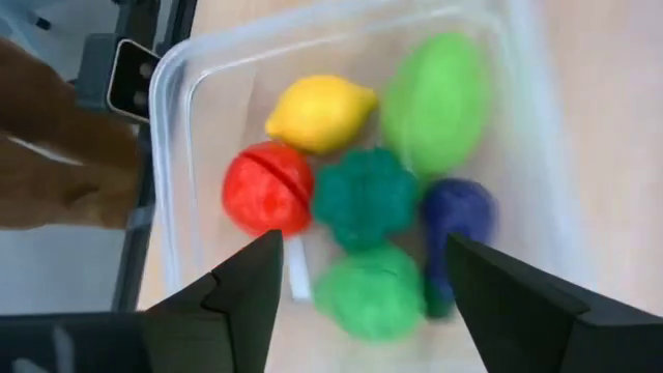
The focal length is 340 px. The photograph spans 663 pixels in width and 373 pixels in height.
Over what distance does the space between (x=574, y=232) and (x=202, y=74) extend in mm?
249

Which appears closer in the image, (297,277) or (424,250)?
(424,250)

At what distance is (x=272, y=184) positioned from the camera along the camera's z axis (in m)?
0.157

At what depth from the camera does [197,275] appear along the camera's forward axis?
0.225m

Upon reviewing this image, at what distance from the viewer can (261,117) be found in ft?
0.727

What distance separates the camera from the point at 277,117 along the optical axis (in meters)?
0.173

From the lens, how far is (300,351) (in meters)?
0.205

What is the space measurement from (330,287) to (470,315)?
0.079m

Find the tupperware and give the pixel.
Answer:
(166,93)

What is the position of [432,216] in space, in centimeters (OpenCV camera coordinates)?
(5.1, 1.3, 16.3)

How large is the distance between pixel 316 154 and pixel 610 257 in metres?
0.162

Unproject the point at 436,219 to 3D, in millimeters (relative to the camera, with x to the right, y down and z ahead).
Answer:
(52, 14, 162)

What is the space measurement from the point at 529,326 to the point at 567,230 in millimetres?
137

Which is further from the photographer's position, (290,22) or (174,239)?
(174,239)

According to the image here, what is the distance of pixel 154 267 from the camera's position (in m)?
0.233

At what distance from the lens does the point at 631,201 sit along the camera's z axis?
6.71 inches

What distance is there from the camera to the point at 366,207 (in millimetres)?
147

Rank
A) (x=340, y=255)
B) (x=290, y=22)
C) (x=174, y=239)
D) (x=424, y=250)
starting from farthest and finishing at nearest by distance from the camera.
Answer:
(x=174, y=239), (x=340, y=255), (x=424, y=250), (x=290, y=22)
